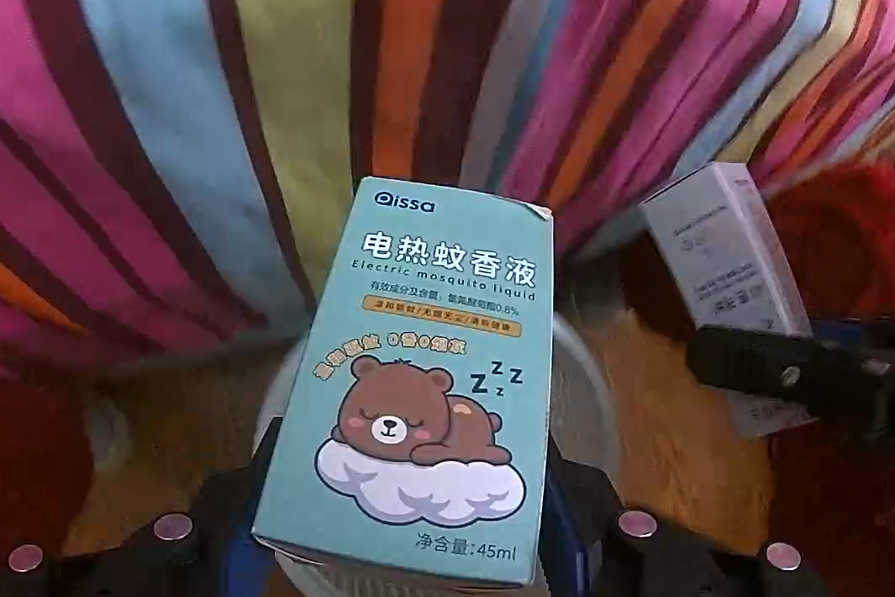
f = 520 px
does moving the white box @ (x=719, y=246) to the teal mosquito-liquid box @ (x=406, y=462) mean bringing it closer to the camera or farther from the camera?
closer
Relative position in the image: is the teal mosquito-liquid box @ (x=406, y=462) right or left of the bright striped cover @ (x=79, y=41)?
right
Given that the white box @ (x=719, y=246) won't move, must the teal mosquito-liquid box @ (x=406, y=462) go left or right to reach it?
right
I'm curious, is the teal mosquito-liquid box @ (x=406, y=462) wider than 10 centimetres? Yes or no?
no
